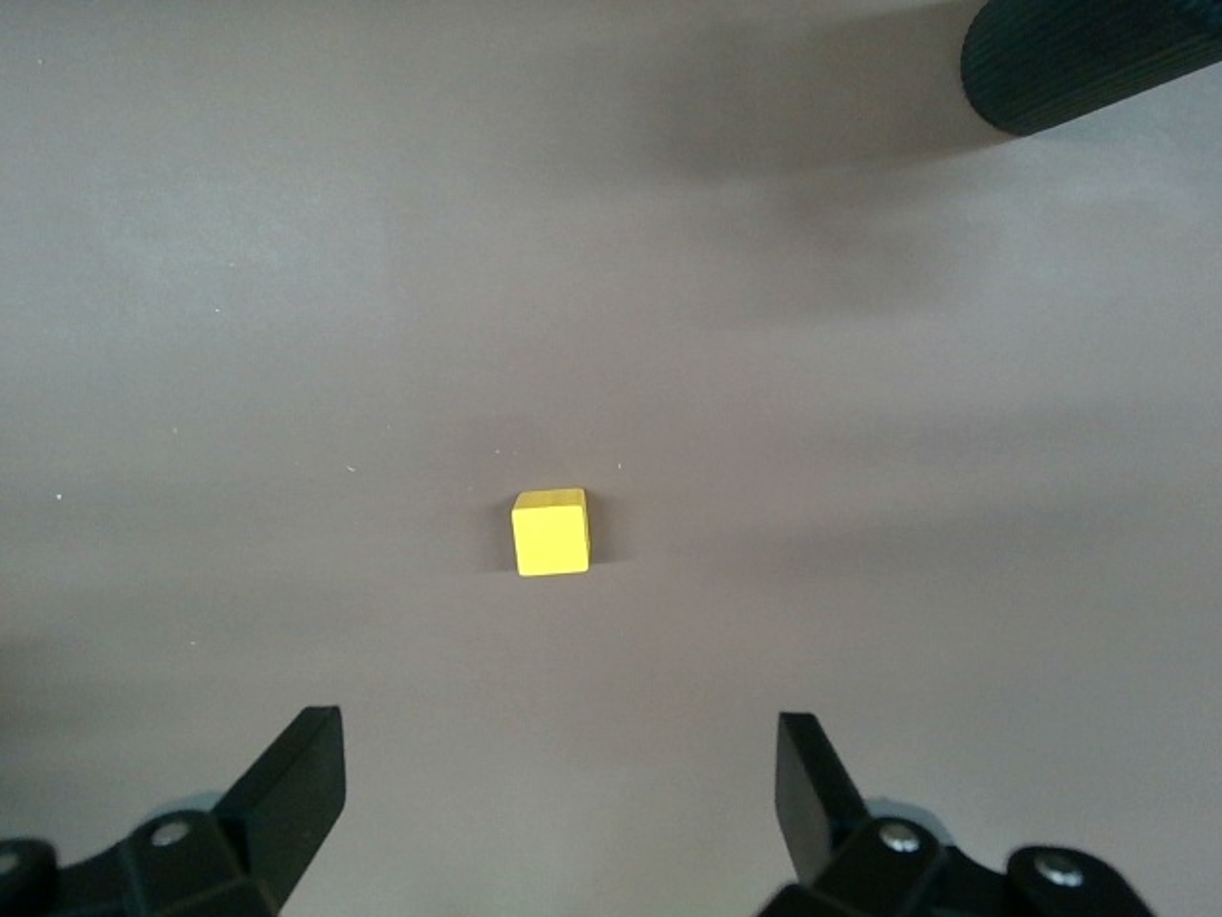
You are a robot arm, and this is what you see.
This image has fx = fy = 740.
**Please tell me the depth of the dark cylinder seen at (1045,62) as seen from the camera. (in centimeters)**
approximately 40.6cm

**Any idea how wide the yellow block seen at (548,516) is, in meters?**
approximately 0.050m

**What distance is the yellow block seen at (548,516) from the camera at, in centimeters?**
approximately 50.7cm

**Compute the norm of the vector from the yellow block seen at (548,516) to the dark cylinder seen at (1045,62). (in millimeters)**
approximately 398mm

